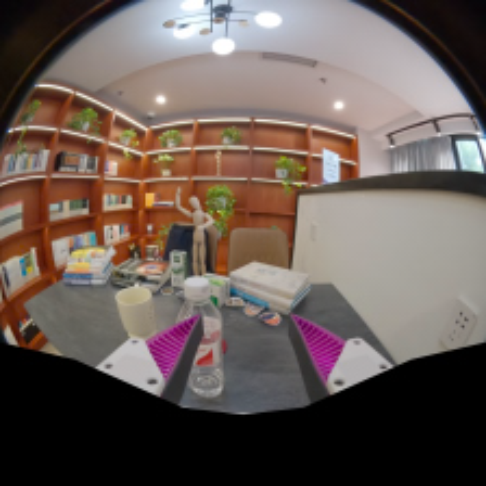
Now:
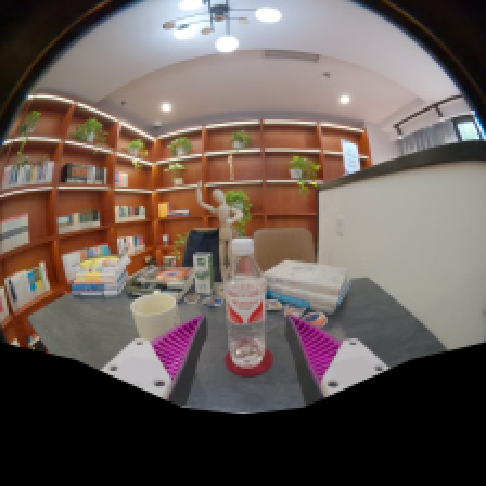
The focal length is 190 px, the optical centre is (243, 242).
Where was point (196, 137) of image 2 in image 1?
[187, 131]
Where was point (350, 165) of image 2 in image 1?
[328, 175]
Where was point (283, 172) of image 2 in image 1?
[269, 171]
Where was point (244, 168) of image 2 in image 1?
[231, 164]
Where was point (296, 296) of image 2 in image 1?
[256, 296]
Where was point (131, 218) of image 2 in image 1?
[118, 206]
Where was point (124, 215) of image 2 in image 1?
[112, 204]
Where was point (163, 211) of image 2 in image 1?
[150, 201]
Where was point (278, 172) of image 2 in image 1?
[264, 171]
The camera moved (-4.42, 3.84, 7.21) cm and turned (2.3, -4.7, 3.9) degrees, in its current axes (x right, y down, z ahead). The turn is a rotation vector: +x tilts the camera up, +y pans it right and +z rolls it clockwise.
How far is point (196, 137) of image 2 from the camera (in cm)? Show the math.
Same point in image 1: (187, 131)
Lens distortion: too large to triangulate
Depth by eye ≈ 243.3 cm
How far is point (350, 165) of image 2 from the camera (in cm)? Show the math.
Same point in image 1: (328, 175)
Lens distortion: too large to triangulate
Depth by eye ≈ 83.4 cm
